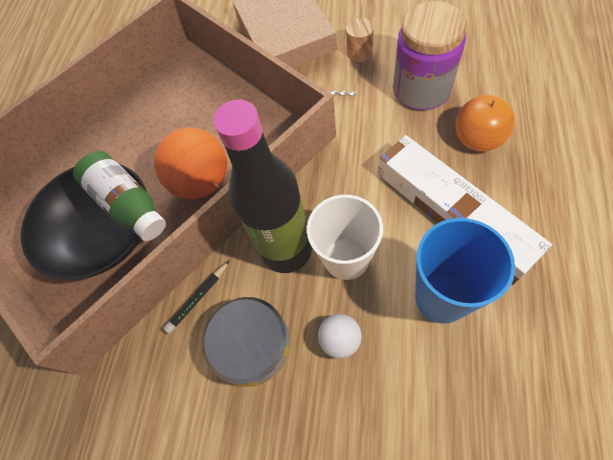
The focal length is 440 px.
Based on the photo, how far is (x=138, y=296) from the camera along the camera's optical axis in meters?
0.450

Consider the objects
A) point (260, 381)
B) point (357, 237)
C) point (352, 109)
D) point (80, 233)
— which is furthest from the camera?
point (352, 109)

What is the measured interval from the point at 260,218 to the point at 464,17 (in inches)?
12.88

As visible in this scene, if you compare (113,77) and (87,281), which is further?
(113,77)

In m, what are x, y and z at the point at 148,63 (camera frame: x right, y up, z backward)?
(-0.230, 0.242, -0.636)

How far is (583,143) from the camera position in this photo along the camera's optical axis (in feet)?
1.694

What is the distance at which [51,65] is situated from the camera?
669 mm

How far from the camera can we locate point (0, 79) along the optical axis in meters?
0.668

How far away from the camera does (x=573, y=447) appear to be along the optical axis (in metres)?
0.390

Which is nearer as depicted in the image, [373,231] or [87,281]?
[373,231]

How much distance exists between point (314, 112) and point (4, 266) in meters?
0.402

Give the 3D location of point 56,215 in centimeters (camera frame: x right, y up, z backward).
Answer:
(-30.3, 1.8, -52.9)

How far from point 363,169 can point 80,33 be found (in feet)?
1.690

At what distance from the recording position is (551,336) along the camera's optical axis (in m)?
0.430

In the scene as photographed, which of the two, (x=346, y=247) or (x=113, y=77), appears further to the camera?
(x=113, y=77)

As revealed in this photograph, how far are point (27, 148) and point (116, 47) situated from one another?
17.8cm

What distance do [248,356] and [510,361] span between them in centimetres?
25.4

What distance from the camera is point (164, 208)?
0.536m

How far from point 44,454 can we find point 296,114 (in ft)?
1.547

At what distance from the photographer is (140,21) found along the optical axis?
58.6 centimetres

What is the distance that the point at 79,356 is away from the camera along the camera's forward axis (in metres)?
0.437

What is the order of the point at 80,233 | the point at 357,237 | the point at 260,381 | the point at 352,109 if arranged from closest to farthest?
the point at 260,381 → the point at 357,237 → the point at 80,233 → the point at 352,109

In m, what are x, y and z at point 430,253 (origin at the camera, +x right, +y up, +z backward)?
(0.117, -0.022, -0.411)
